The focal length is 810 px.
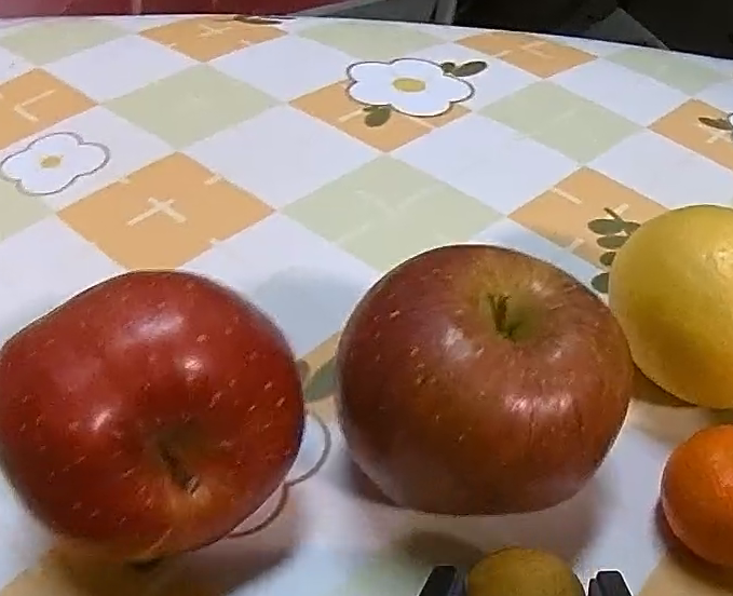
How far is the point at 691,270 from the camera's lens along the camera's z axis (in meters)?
0.199

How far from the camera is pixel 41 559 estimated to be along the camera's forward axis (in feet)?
0.577

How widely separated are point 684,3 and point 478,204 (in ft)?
3.443

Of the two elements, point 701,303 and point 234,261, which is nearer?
point 701,303

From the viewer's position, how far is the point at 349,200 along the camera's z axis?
0.286m

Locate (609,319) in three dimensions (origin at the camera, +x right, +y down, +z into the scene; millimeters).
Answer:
(54, 4, 176)

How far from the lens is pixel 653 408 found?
0.223m

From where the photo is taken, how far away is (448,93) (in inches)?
13.92

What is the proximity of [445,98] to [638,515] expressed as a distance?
0.701 ft

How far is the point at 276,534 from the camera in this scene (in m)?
0.186

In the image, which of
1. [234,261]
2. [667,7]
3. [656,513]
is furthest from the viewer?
[667,7]

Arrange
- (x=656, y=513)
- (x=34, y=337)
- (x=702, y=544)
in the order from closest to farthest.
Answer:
1. (x=34, y=337)
2. (x=702, y=544)
3. (x=656, y=513)

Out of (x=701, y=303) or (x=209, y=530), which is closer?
(x=209, y=530)

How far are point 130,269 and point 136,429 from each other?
4.44 inches

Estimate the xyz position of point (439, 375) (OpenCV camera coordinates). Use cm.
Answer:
(1.5, 1.5, 16.0)

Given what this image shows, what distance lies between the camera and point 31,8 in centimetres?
77.5

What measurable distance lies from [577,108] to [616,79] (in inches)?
2.01

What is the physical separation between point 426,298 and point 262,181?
13.9cm

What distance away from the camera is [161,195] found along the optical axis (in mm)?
281

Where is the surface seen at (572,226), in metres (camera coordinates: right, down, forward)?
(0.074, -0.027, 0.286)

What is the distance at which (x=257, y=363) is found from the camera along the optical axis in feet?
0.529

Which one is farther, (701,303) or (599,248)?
(599,248)
